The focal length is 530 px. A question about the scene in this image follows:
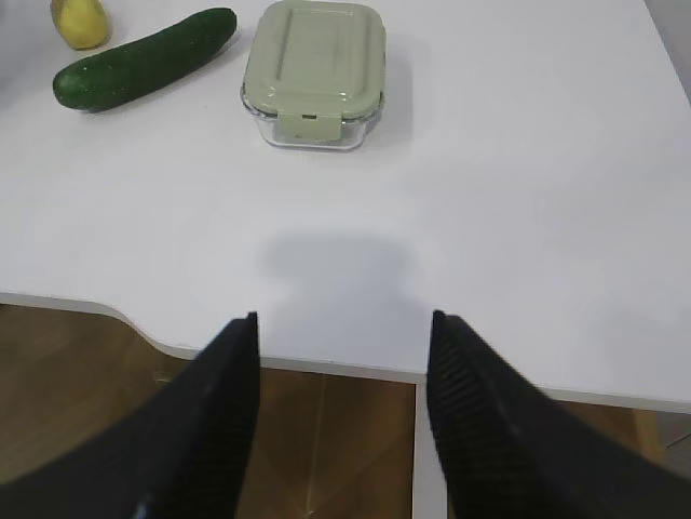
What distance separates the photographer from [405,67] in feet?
1.619

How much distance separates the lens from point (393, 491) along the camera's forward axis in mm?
1105

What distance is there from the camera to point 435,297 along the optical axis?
0.347 meters

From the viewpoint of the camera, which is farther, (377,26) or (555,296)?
(377,26)

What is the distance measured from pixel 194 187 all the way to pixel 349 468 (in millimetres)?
906

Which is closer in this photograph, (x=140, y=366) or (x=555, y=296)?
(x=555, y=296)

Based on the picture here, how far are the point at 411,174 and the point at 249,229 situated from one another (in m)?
0.132

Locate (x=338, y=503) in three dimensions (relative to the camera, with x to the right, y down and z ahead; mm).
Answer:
(-20, 537, 1089)

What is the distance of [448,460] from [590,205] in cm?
34.0

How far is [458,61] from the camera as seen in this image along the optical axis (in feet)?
1.638

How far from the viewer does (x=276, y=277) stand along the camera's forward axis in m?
0.354

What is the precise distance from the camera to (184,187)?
39.8 cm

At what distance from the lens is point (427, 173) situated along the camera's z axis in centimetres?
41.2

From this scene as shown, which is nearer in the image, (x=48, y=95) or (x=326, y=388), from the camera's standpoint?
(x=48, y=95)

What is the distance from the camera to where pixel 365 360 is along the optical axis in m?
0.321

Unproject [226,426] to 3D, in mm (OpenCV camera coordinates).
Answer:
(-21, 32, 91)

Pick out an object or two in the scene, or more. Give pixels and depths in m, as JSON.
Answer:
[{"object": "lunch box", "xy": [314, 70], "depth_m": 0.395}, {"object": "cucumber", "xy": [144, 58], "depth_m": 0.435}, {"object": "lemon", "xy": [80, 22], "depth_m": 0.467}]

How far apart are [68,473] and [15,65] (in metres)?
0.527
